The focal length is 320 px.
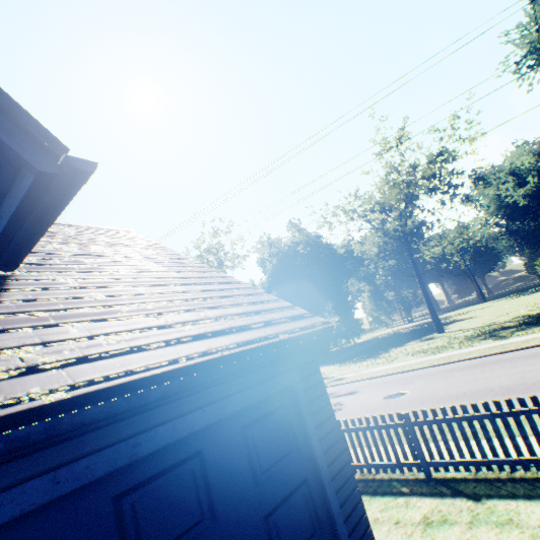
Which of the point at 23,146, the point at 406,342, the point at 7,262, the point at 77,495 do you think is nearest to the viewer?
the point at 77,495

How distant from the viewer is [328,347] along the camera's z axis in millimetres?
64118

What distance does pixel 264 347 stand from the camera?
13.4ft

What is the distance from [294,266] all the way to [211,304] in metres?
52.2

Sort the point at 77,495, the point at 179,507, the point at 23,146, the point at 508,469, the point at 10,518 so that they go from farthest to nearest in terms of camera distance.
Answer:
the point at 508,469 > the point at 179,507 > the point at 23,146 > the point at 77,495 > the point at 10,518

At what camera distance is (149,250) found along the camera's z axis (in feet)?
25.0

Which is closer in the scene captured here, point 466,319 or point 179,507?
point 179,507

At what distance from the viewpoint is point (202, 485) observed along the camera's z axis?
3.12 metres

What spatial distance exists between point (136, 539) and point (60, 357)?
5.09 feet

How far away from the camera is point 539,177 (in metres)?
57.6

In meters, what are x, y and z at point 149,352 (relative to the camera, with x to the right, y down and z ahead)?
(-1.17, 0.80, 3.15)

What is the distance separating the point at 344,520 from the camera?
435 cm

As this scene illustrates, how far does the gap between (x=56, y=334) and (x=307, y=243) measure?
58322 millimetres

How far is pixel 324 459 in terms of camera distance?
449 centimetres

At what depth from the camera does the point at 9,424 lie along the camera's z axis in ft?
6.74

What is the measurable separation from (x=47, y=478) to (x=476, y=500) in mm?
6598

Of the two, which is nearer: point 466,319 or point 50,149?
point 50,149

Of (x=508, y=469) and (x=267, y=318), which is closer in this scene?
(x=267, y=318)

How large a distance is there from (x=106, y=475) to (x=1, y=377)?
1.09m

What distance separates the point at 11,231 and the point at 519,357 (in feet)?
59.1

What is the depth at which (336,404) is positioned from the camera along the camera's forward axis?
16128 millimetres

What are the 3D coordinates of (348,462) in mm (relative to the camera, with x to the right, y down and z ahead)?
(1159, 2845, 4879)

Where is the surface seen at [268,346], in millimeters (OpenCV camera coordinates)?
(-23, 977, 4160)
